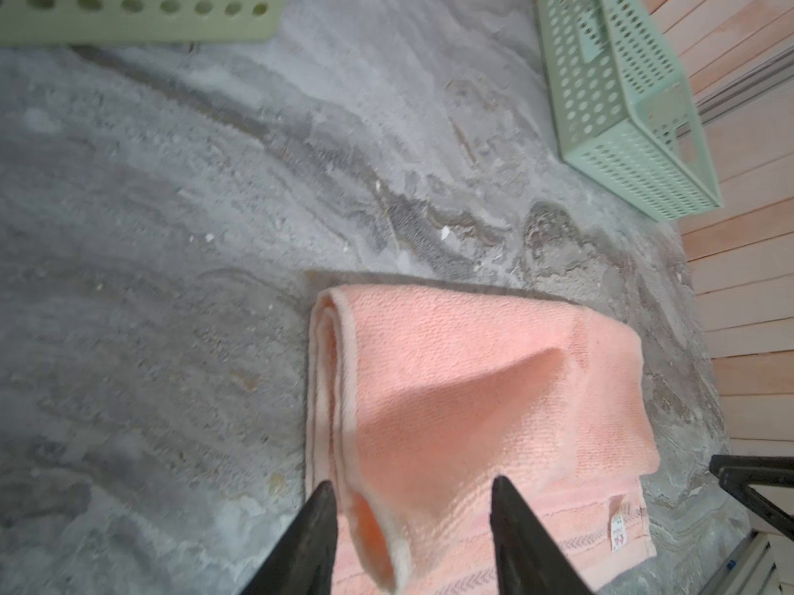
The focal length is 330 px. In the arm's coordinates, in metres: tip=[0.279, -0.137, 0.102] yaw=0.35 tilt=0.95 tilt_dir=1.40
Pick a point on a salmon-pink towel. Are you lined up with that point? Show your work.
Salmon-pink towel: pixel (460, 389)
Going straight down, the gripper lands at: (306, 468)
Offset right in the image ≈ 0.086 m
Offset up in the image ≈ 0.037 m
Image right, in the arm's axes = (cos(yaw), sin(yaw)) = (cos(0.35), sin(0.35)) = (0.939, 0.343)
Image up, in the arm's axes = (-sin(yaw), cos(yaw)) = (-0.343, 0.939)
Move = offset right × image right + offset up × image up = 0.086 × (0.939, 0.343) + 0.037 × (-0.343, 0.939) = (0.068, 0.064) m
Goal = tip + move = (0.279, -0.137) + (0.068, 0.064) = (0.347, -0.073) m
Length of the move = √(0.068² + 0.064²) = 0.093 m
Lined up (within 0.02 m)? 0.093 ≥ 0.02, so no
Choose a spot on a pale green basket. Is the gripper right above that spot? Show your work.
Pale green basket: pixel (629, 131)
Going straight down, the gripper lands at: (306, 468)
Offset right in the image ≈ 0.295 m
Offset up in the image ≈ 0.294 m
Image right, in the arm's axes = (cos(yaw), sin(yaw)) = (cos(0.35), sin(0.35)) = (0.939, 0.343)
Image up, in the arm's axes = (-sin(yaw), cos(yaw)) = (-0.343, 0.939)
Move = offset right × image right + offset up × image up = 0.295 × (0.939, 0.343) + 0.294 × (-0.343, 0.939) = (0.176, 0.377) m
Goal = tip + move = (0.279, -0.137) + (0.176, 0.377) = (0.455, 0.240) m
Length of the move = √(0.176² + 0.377²) = 0.416 m
Lined up (within 0.02 m)? 0.416 ≥ 0.02, so no
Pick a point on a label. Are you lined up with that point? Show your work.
Label: pixel (619, 536)
Going straight down, the gripper lands at: (306, 468)
Offset right in the image ≈ 0.292 m
Offset up in the image ≈ -0.073 m
Image right, in the arm's axes = (cos(yaw), sin(yaw)) = (cos(0.35), sin(0.35)) = (0.939, 0.343)
Image up, in the arm's axes = (-sin(yaw), cos(yaw)) = (-0.343, 0.939)
Move = offset right × image right + offset up × image up = 0.292 × (0.939, 0.343) + (-0.073) × (-0.343, 0.939) = (0.299, 0.032) m
Goal = tip + move = (0.279, -0.137) + (0.299, 0.032) = (0.578, -0.105) m
Length of the move = √(0.299² + 0.032²) = 0.301 m
Lined up (within 0.02 m)? 0.301 ≥ 0.02, so no
